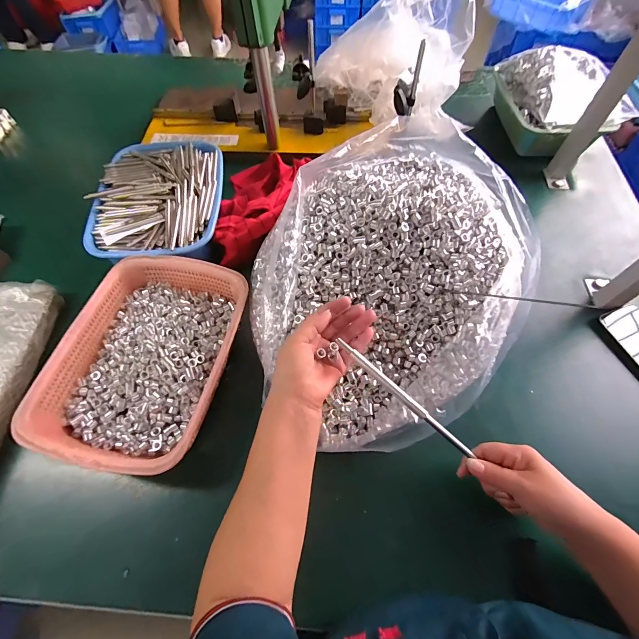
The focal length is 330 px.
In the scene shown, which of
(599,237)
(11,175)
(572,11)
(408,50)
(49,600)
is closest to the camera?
(49,600)

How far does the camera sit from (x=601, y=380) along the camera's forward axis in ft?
1.555

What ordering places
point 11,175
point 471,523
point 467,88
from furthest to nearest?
point 467,88 > point 11,175 > point 471,523

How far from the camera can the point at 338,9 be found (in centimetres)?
194.7

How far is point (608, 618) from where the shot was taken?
13.39 inches

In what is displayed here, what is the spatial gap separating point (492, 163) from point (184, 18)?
2502mm

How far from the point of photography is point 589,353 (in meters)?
0.491

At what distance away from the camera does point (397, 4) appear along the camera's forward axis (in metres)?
0.636

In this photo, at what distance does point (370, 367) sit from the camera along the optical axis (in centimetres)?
38.2

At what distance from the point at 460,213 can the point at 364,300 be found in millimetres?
182

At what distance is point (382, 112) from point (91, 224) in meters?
0.580

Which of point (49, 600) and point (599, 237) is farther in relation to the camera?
point (599, 237)

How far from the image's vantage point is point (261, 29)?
1.718 feet

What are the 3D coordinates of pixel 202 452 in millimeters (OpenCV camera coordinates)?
(-157, 179, 441)

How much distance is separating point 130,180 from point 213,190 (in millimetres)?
146

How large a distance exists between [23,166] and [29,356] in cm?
57.0

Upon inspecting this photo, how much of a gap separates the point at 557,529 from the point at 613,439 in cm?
21.6

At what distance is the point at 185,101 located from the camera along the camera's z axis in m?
0.797

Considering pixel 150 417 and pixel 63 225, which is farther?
pixel 63 225

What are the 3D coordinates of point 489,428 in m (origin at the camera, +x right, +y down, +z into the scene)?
(0.234, 0.151, 0.446)

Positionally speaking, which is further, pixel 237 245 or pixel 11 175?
pixel 11 175

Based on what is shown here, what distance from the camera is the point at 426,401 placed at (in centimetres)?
41.6

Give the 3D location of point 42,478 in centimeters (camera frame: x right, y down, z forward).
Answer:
(-35.8, 20.6, 42.7)
